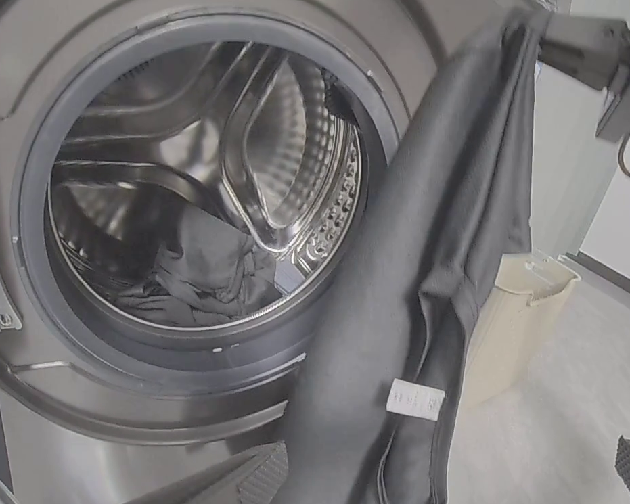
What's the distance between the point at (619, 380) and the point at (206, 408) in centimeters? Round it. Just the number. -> 129
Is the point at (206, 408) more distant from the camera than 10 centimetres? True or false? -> true
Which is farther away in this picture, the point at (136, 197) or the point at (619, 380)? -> point at (619, 380)
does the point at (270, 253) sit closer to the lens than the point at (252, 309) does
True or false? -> false
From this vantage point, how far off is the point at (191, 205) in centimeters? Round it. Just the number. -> 50
